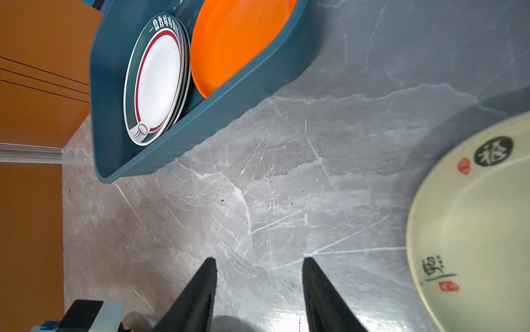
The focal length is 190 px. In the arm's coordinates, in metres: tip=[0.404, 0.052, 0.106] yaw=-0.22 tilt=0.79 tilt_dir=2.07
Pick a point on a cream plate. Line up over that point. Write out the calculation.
Cream plate: at (472, 230)
Going straight down, the gripper lands at: (312, 227)
Offset right in the picture ≈ 0.101 m
Offset up in the picture ≈ 0.011 m
Picture right, in the arm's axes = (cos(yaw), sin(yaw)) = (cos(-0.22), sin(-0.22)) = (0.976, -0.218)
Picture up, in the arm's axes = (-sin(yaw), cos(yaw)) = (0.218, 0.976)
Move = offset right * picture right + offset up * picture up = 0.101 * (0.976, -0.218) + 0.011 * (0.218, 0.976) = (0.101, -0.011) m
Goal = tip + move = (0.404, 0.052) + (0.101, -0.011) = (0.505, 0.041) m
Distance to move = sqrt(0.101^2 + (-0.011)^2) = 0.102 m
Lined up before the move (within 0.02 m)? 0.102 >= 0.02, so no
